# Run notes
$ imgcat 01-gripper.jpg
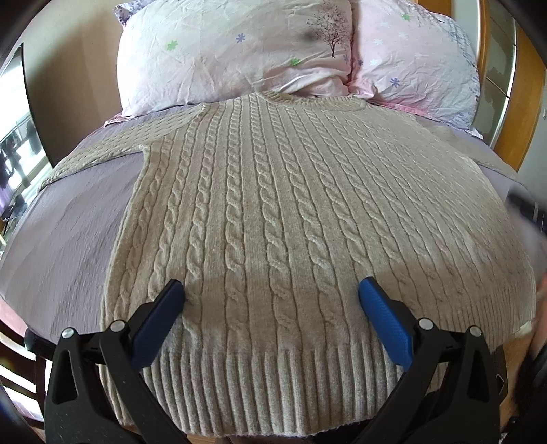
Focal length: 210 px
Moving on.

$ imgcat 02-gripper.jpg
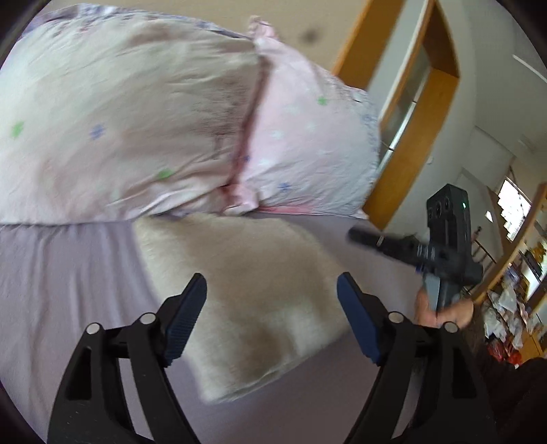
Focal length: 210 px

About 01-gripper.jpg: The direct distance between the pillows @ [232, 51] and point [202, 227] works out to 335 mm.
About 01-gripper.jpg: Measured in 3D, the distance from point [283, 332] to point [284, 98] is 357 mm.
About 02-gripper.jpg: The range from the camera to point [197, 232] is 306 mm.
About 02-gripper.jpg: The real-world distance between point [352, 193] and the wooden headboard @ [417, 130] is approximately 1531 mm.
